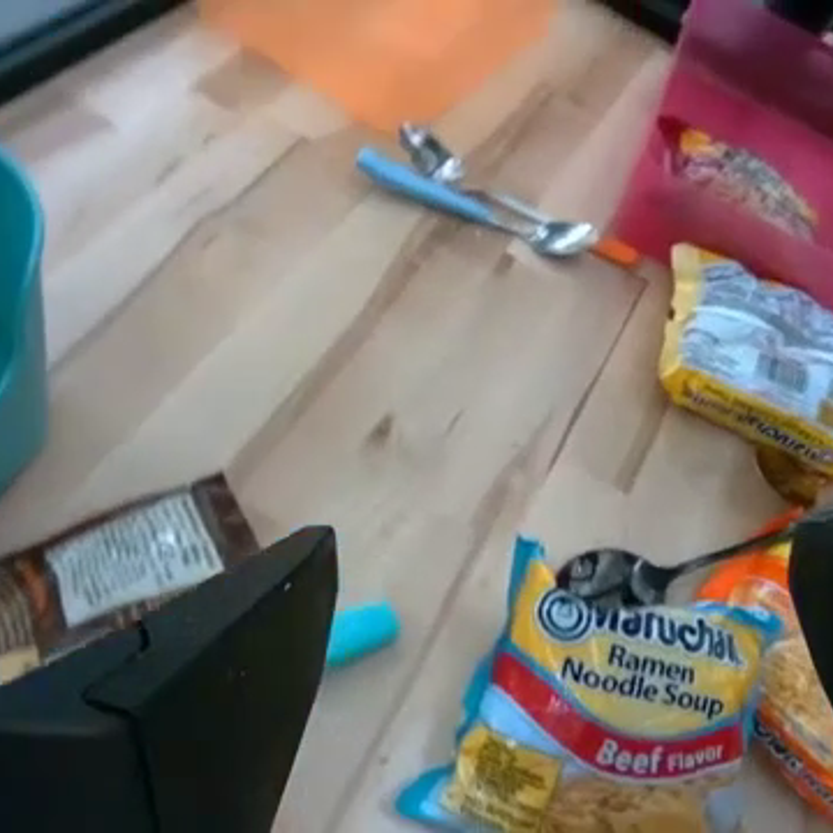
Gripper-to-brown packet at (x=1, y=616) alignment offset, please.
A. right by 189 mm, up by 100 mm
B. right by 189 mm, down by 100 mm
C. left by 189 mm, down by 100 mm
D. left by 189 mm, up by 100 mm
C.

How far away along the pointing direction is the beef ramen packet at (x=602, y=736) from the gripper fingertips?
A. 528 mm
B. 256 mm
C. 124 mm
C.

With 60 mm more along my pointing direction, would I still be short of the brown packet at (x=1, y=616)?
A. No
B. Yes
B.

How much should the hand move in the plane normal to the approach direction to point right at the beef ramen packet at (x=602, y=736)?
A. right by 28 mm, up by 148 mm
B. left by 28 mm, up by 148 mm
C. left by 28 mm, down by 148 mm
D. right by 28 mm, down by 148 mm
D.

